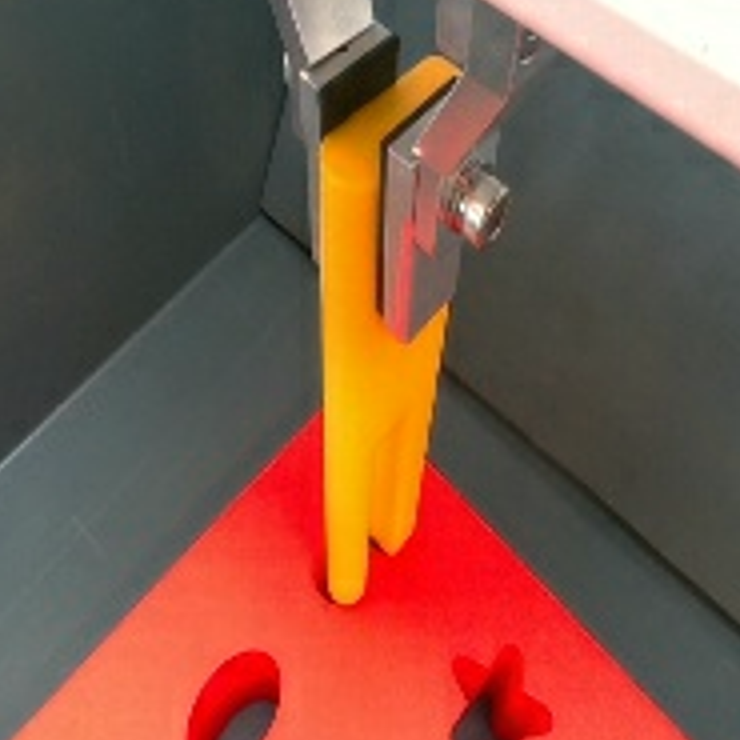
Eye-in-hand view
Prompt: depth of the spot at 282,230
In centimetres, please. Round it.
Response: 40 centimetres

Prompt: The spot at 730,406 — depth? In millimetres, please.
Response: 289 millimetres

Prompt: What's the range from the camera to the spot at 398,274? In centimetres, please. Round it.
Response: 13 centimetres

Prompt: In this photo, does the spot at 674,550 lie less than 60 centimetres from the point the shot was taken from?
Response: Yep

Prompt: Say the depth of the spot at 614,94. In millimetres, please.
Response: 303 millimetres

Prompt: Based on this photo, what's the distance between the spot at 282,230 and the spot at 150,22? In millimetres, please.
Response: 122 millimetres

